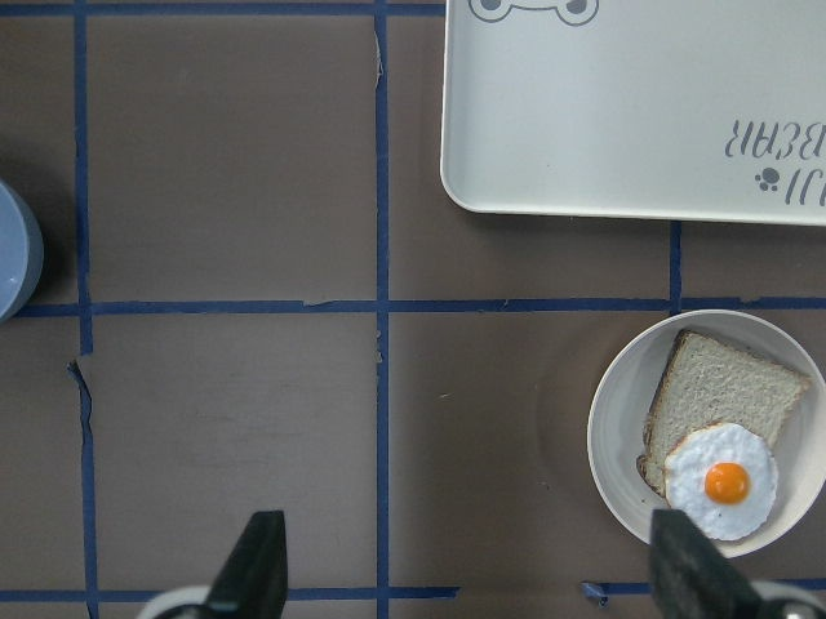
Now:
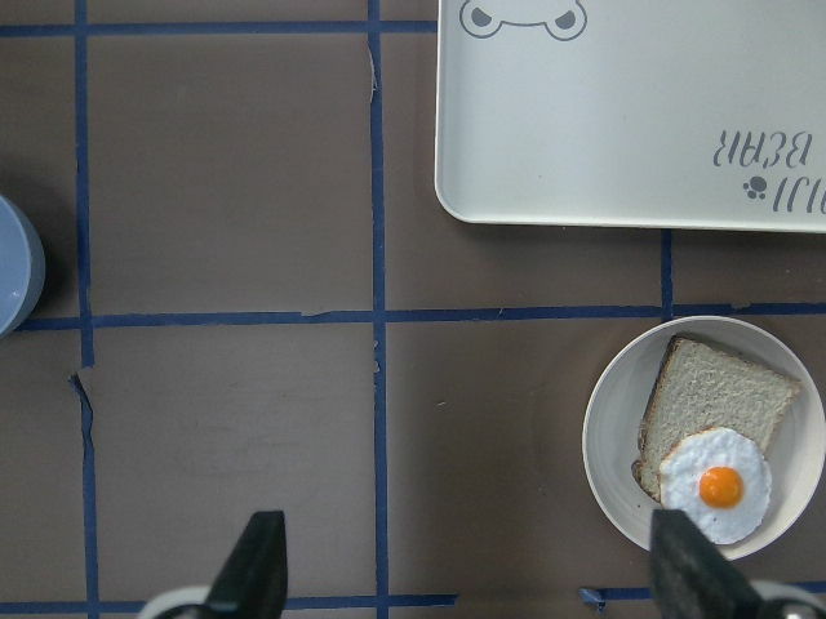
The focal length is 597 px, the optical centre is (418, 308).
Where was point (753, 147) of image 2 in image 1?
[766, 138]
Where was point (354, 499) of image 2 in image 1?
[355, 491]
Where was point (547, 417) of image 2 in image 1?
[552, 410]
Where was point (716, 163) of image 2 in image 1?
[729, 153]
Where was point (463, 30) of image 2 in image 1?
[472, 14]
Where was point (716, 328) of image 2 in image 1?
[725, 322]
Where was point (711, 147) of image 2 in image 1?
[723, 137]
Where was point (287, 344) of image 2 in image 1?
[288, 334]
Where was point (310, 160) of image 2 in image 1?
[314, 146]
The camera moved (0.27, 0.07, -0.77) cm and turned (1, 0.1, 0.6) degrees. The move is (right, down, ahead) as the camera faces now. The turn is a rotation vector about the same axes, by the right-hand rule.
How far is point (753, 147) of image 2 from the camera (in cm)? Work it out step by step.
Match in image 1: (766, 138)
Lens distortion: small
Corrected for the turn = (766, 138) rotated by (-1, -0.1, -0.6) degrees = (761, 146)
Disparity in x = 761 - 753 = 8 px, too small to triangulate
Depth ~ 49.7 cm
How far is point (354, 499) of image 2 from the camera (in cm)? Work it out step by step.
Match in image 1: (355, 491)
Lens distortion: small
Corrected for the turn = (355, 491) rotated by (-1, -0.1, -0.6) degrees = (356, 503)
Disparity in y = 503 - 499 = 4 px, too small to triangulate
Depth ~ 49.7 cm
